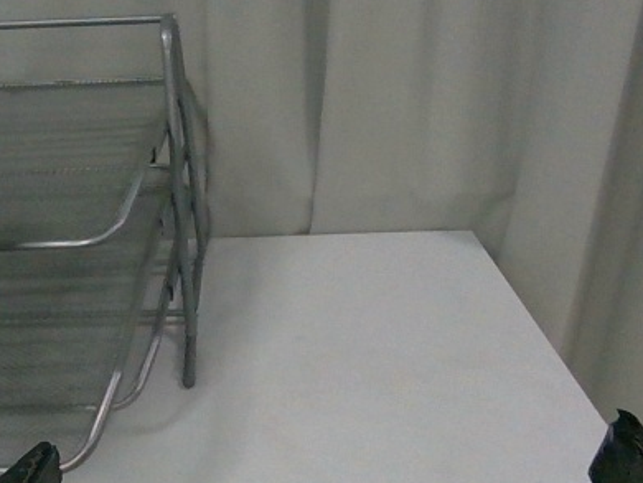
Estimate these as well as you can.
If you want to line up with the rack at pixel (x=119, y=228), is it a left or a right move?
left
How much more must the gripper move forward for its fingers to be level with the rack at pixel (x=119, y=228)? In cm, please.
29 centimeters
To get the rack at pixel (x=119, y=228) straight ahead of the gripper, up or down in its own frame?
down
